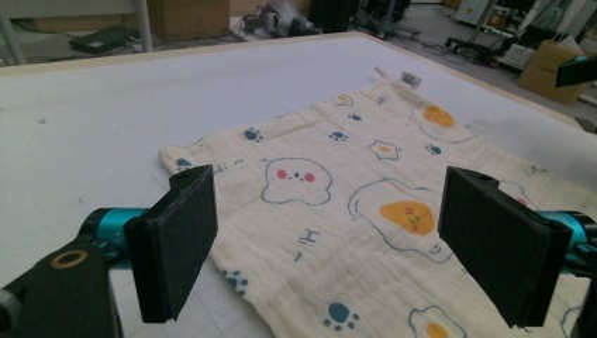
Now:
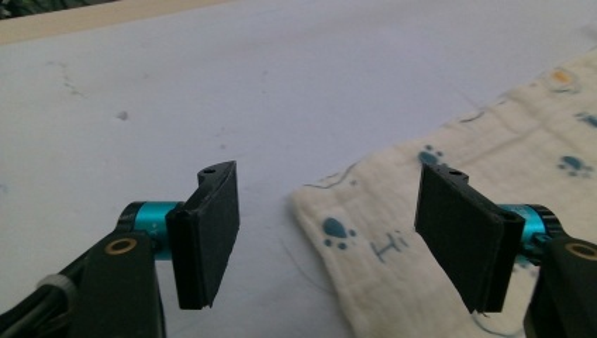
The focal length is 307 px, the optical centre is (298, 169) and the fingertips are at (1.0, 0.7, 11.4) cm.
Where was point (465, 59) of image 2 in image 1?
[286, 89]
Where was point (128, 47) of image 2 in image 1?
[48, 85]
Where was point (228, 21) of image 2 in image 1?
[129, 72]
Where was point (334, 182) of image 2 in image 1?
[188, 145]
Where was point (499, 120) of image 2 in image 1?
[299, 116]
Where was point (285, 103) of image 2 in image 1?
[163, 112]
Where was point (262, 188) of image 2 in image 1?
[142, 152]
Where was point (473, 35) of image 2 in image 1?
[295, 79]
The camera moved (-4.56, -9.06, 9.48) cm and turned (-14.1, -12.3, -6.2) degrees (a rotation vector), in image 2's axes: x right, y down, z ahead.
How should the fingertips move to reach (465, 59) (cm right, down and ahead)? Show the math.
Same point in image 1: (286, 89)
Lens distortion: small
Without the rotation = (286, 89) rotated by (14.1, 12.3, 6.2) degrees = (369, 1)
Disparity in x = 369 - 465 = -96 px
Pixels from centre = 369 - 298 = 71 px
Depth = (focal length · move right - pixels from centre · move ahead) / disparity = (307 · (-4.56) - 71 · 9.48) / (-96) = (-1399.92 - 673.08) / (-96) = -2073 / (-96) = 21.6 cm
Right of the camera ≈ 11.9 cm
Down from the camera ≈ -7.8 cm
Offset = (right, down, depth) - fingertips = (11.9, -7.8, 21.6) - (1.0, 0.7, 11.4) = (10.9, -8.5, 10.2) cm
Is that point where the fingertips would close? no
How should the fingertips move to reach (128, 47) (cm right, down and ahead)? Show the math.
Same point in image 1: (48, 85)
Lens distortion: small
Without the rotation = (48, 85) rotated by (14.1, 12.3, 6.2) degrees = (137, -9)
Disparity in y = -9 - 47 = -56 px
Pixels from centre = -9 - 169 = -178 px
Depth = (focal length · move down - pixels from centre · move ahead) / disparity = (307 · (-9.06) - (-178) · 9.48) / (-56) = (-2781.42 - (-1687.44)) / (-56) = -1093.98 / (-56) = 19.5 cm
Right of the camera = (x - centre x) · depth / focal length = (128 - 298) · 19.5 / 307 = -10.8 cm
Down from the camera = (y - centre y) · depth / focal length = (47 - 169) · 19.5 / 307 = -7.7 cm
Offset = (right, down, depth) - fingertips = (-10.8, -7.7, 19.5) - (1.0, 0.7, 11.4) = (-11.8, -8.4, 8.1) cm
Is that point where the fingertips would close? no
